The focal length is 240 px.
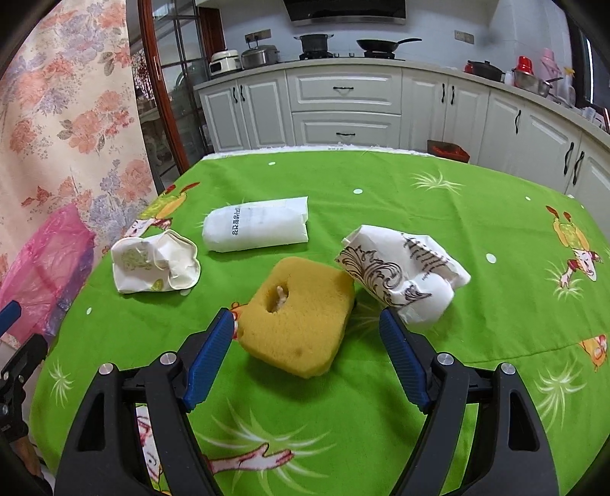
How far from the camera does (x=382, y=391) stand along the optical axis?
0.111 metres

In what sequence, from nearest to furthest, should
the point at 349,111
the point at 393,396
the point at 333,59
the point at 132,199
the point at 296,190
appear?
the point at 393,396
the point at 296,190
the point at 132,199
the point at 333,59
the point at 349,111

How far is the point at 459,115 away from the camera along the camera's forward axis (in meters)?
1.053

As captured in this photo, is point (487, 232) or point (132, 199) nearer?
point (487, 232)

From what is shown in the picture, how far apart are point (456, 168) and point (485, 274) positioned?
0.206 metres

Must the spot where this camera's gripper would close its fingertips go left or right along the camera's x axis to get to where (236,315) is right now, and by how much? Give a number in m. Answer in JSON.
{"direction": "left", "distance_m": 0.051}

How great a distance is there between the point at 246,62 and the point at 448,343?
2036 mm

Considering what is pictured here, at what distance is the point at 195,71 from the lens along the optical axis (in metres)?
1.484

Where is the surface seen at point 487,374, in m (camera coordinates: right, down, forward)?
(0.070, 0.048, 0.062)

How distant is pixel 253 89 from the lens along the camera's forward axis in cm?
133.2

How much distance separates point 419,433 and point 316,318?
9.1 centimetres

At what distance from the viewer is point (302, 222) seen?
0.193 metres

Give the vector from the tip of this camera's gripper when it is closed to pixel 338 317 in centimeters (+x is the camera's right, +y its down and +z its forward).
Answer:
(1.6, -0.2, -1.0)

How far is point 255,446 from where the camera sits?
96 millimetres

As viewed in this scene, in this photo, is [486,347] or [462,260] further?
[462,260]

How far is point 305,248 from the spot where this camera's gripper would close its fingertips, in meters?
0.079

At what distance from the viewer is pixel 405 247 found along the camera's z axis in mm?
112

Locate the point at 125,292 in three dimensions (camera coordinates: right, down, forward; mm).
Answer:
(-177, 39, 178)

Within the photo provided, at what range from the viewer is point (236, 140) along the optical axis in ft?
5.519

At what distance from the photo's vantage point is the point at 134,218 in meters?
0.530

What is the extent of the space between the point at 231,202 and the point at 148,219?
13.5cm

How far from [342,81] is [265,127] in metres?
0.664

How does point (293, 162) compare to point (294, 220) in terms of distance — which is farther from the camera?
point (293, 162)

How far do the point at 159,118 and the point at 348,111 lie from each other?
4.687 ft

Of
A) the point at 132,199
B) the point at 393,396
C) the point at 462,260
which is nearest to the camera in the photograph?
the point at 393,396

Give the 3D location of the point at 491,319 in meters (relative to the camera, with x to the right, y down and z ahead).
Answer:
(0.134, 0.049, 0.126)

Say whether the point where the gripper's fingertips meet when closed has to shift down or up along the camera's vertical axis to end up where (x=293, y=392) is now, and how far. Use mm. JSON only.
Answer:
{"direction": "down", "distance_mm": 44}
